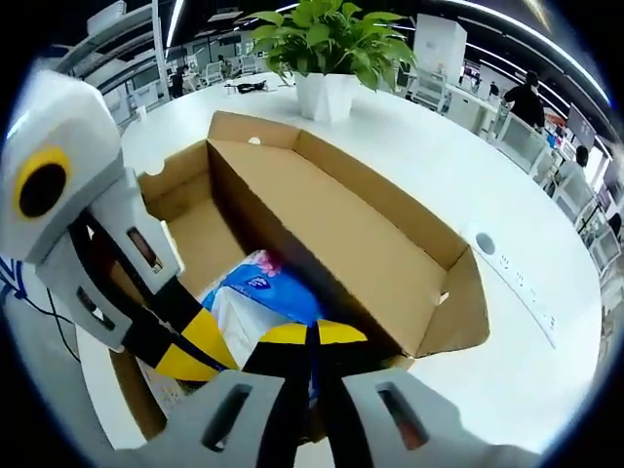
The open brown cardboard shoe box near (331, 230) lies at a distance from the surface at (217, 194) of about 20.1 cm.
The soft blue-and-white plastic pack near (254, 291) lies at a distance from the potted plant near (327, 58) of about 43.6 cm.
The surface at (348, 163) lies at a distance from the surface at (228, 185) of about 15.5 cm.
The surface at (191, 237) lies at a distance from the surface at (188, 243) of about 0.9 cm.
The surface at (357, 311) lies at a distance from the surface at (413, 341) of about 3.6 cm.
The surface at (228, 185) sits 20.2 cm from the camera.
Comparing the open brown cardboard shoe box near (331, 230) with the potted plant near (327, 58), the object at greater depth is the potted plant.
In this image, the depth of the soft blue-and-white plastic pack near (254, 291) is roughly 13.7 cm.
